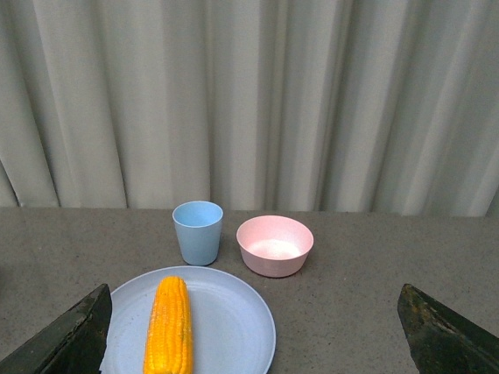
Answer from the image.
**Question:** Which way should the camera turn, right or left, for the corn to leave the frame before whatever is at the centre of the current view does?
**Answer:** right

**Question:** If the corn were nudged toward the picture's centre line, which way would it travel, left or right?
**Answer:** right

